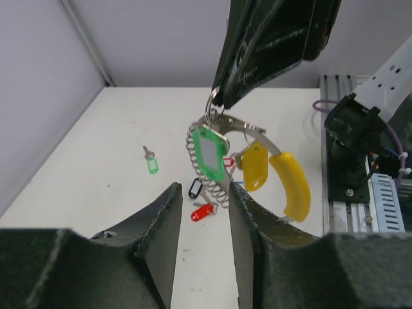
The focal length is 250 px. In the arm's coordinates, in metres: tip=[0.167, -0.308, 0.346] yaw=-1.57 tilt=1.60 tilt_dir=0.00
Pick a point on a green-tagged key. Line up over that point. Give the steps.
Green-tagged key: pixel (211, 153)
Going straight down, the gripper lands at: (244, 305)
Error right in the image ≈ 0.003 m
Error up in the image ≈ 0.024 m
Image right, in the arm's axes = (cos(yaw), sin(yaw)) = (cos(-1.57), sin(-1.57)) = (0.001, -1.000)
Image up, in the arm's axes = (-sin(yaw), cos(yaw)) = (1.000, 0.001)
Move = error right · image right + error up · image up = 0.003 · (0.001, -1.000) + 0.024 · (1.000, 0.001) = (0.024, -0.003) m
New position = tip + move = (0.167, -0.308) + (0.024, -0.003) = (0.191, -0.311) m
Distance to move = √(0.024² + (-0.003)²) = 0.024 m
Lined up already (within 0.02 m)? 0.024 ≥ 0.02, so no
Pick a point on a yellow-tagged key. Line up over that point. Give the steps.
Yellow-tagged key: pixel (253, 167)
Going straight down, the gripper lands at: (244, 305)
Error right in the image ≈ 0.029 m
Error up in the image ≈ 0.027 m
Image right, in the arm's axes = (cos(yaw), sin(yaw)) = (cos(-1.57), sin(-1.57)) = (0.001, -1.000)
Image up, in the arm's axes = (-sin(yaw), cos(yaw)) = (1.000, 0.001)
Move = error right · image right + error up · image up = 0.029 · (0.001, -1.000) + 0.027 · (1.000, 0.001) = (0.027, -0.029) m
New position = tip + move = (0.167, -0.308) + (0.027, -0.029) = (0.194, -0.337) m
Distance to move = √(0.027² + (-0.029)²) = 0.040 m
Lined up already (within 0.02 m)? 0.040 ≥ 0.02, so no
